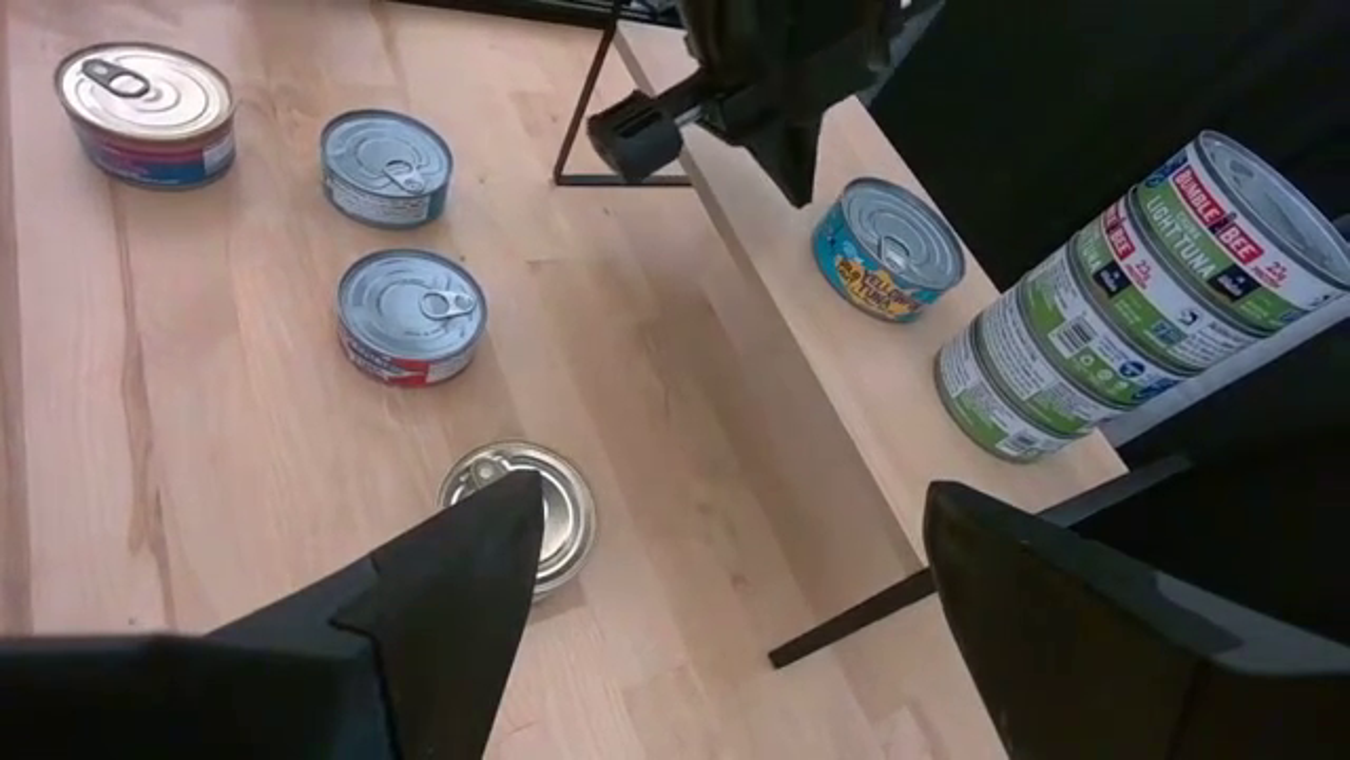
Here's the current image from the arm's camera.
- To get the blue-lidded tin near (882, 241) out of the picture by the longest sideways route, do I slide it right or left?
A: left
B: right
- A
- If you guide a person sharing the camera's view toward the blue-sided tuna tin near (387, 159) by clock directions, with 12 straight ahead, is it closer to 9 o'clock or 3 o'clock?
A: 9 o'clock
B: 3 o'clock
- A
